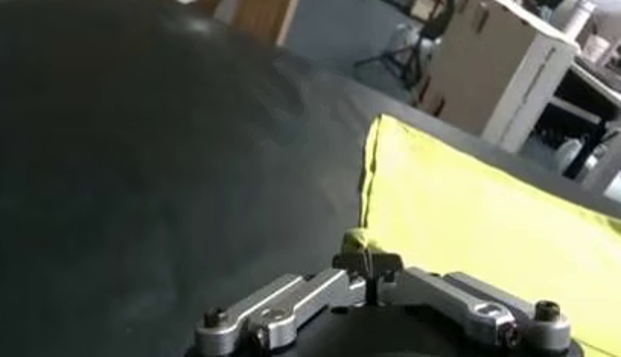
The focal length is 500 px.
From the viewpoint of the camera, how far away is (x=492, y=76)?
4.092 ft

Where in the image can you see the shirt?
(545, 271)

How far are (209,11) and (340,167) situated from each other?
0.84 metres

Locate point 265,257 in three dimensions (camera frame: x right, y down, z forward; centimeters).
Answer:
(-2.4, 4.3, 28.4)

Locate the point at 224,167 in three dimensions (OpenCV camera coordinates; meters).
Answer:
(-0.057, -0.008, 0.341)

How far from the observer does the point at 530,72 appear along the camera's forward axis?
3.673 feet

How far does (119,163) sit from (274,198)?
96 mm

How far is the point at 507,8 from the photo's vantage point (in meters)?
1.27

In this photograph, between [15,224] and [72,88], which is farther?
[72,88]

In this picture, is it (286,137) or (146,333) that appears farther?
(286,137)

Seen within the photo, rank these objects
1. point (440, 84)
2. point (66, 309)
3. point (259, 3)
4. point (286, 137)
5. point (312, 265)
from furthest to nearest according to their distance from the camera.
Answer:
point (440, 84) > point (259, 3) > point (286, 137) > point (312, 265) > point (66, 309)

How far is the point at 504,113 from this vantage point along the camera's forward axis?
3.854ft

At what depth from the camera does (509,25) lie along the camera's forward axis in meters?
1.23

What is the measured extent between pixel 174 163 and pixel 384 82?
3.02 meters

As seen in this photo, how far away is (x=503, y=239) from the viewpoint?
38.5 cm

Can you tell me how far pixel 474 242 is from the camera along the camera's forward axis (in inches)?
14.37

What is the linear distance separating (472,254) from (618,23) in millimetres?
2353

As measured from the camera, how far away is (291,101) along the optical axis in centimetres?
46.8
